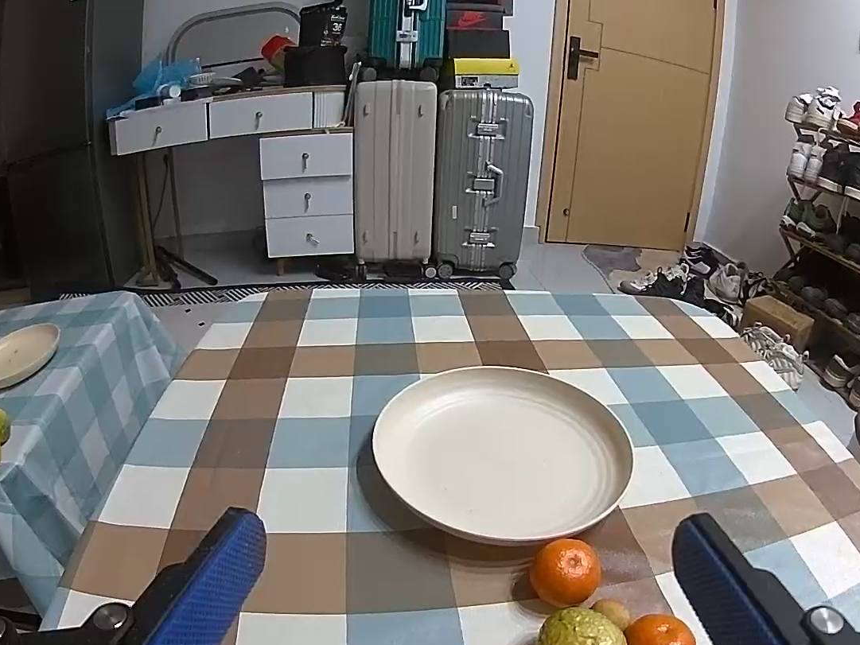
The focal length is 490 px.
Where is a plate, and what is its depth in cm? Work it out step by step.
Location: (500, 456)
Edge pixels: (374, 455), (632, 455)
Apparent span = 632 − 374 = 258 px
Physical span ≈ 19.4 cm
Distance from the camera = focal length × physical span ÷ apparent span = 490 × 19.4 ÷ 258 = 36.8 cm
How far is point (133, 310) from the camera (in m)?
0.783
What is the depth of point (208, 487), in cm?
32.4
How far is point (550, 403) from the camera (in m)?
0.429
